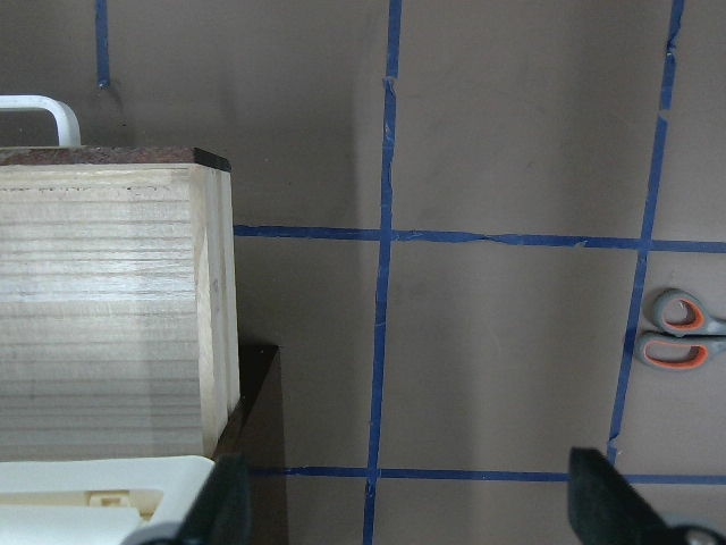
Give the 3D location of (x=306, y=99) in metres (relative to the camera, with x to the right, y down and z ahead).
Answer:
(-0.050, -0.148, 0.452)

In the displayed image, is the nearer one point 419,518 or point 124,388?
point 124,388

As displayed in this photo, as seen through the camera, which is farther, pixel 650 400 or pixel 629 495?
pixel 650 400

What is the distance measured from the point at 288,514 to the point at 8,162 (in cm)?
41.2

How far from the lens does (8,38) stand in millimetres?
438

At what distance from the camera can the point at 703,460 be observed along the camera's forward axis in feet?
1.743

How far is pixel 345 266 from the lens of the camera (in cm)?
48.3

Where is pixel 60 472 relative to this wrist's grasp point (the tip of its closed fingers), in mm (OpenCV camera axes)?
(-173, 48, 117)

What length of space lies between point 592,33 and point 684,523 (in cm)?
49.3

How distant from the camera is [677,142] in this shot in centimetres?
46.4

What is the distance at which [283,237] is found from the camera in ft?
1.566

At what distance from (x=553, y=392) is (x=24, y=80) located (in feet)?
1.813

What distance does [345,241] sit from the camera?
478 millimetres

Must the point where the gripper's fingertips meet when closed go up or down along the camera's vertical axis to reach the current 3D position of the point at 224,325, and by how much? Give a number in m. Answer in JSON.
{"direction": "up", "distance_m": 0.024}

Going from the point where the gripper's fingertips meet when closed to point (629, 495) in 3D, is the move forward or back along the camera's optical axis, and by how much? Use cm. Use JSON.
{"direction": "back", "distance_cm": 4.2}

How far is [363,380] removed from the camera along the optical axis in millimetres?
507

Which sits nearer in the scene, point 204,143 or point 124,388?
point 124,388

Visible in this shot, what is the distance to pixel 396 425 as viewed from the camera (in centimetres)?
51.7

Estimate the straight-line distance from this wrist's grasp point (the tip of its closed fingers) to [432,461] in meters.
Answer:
0.393

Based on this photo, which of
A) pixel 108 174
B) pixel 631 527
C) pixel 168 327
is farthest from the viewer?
pixel 168 327

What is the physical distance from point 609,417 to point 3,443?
52.1 cm

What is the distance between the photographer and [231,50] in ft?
1.453

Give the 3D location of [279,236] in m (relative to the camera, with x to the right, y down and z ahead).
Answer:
(-0.078, -0.032, 0.477)

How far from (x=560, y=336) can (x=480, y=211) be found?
144 millimetres

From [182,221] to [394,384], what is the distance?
257mm

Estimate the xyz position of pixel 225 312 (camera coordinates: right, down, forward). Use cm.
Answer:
(-9.0, 2.6, 33.7)

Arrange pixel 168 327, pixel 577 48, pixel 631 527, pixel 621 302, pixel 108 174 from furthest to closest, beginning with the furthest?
pixel 621 302, pixel 577 48, pixel 168 327, pixel 108 174, pixel 631 527
